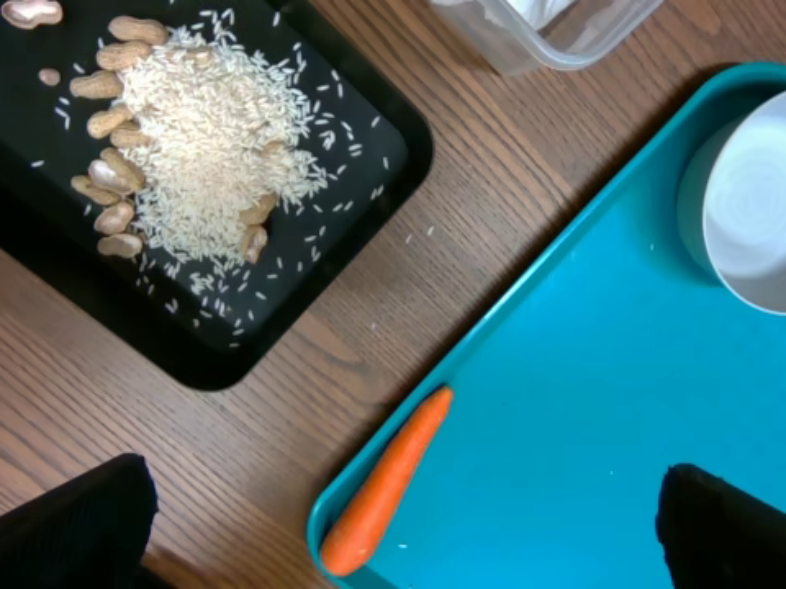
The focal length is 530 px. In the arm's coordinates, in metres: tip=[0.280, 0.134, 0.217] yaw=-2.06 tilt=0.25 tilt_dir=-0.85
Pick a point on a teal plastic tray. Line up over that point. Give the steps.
Teal plastic tray: at (619, 373)
Where the gripper would land: (371, 269)
Offset right in the image ≈ 0.158 m
Offset up in the image ≈ -0.068 m
Image right, in the arm's axes = (cos(yaw), sin(yaw)) = (cos(-2.06), sin(-2.06)) = (-0.470, -0.883)
Image up, in the arm's axes = (-sin(yaw), cos(yaw)) = (0.883, -0.470)
Move = offset right × image right + offset up × image up = 0.158 × (-0.470, -0.883) + (-0.068) × (0.883, -0.470) = (-0.134, -0.108) m
New position = tip + move = (0.280, 0.134) + (-0.134, -0.108) = (0.146, 0.026) m
Length of the move = √((-0.134)² + (-0.108)²) = 0.172 m
Lined up to begin with (within 0.02 m)? 0.172 ≥ 0.02, so no
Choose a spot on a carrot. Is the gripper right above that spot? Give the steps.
Carrot: at (352, 539)
Where the gripper would land: (371, 269)
Offset right in the image ≈ -0.013 m
Offset up in the image ≈ -0.161 m
Image right, in the arm's axes = (cos(yaw), sin(yaw)) = (cos(-2.06), sin(-2.06)) = (-0.470, -0.883)
Image up, in the arm's axes = (-sin(yaw), cos(yaw)) = (0.883, -0.470)
Move = offset right × image right + offset up × image up = -0.013 × (-0.470, -0.883) + (-0.161) × (0.883, -0.470) = (-0.136, 0.087) m
New position = tip + move = (0.280, 0.134) + (-0.136, 0.087) = (0.144, 0.221) m
Length of the move = √((-0.136)² + 0.087²) = 0.161 m
Lined up (within 0.02 m)? 0.161 ≥ 0.02, so no
